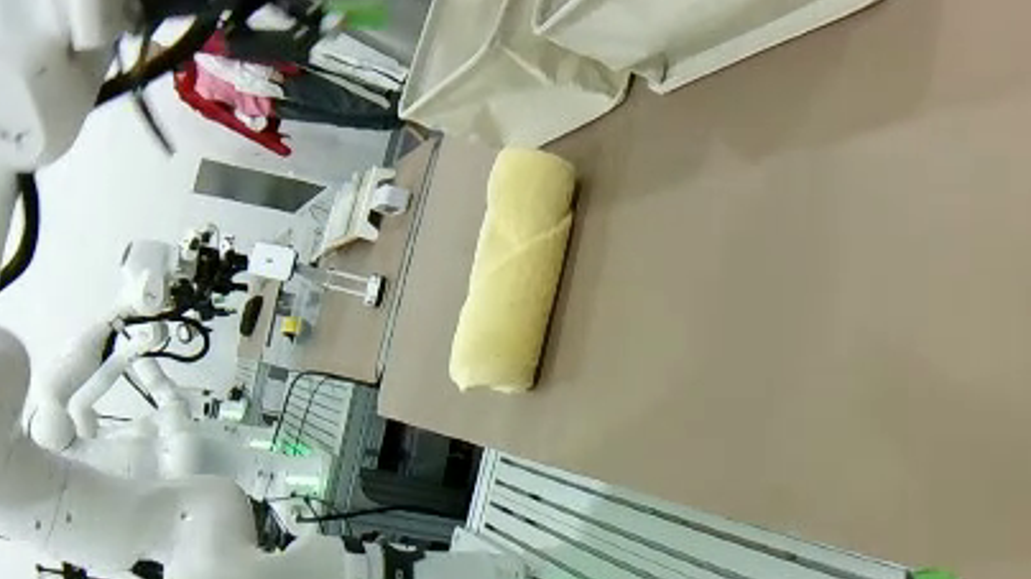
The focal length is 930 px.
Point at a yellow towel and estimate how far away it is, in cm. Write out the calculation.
Pixel: (504, 320)
Edges: (489, 386), (541, 152)
Apparent size = sqrt((541 - 489)**2 + (386 - 152)**2) = 240 px
Actual size ~ 21.0 cm
Depth = focal length * actual size / apparent size = 930 * 21.0 / 240 = 81.4 cm
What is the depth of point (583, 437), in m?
0.714
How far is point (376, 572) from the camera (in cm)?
101.0
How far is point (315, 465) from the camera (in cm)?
210.9
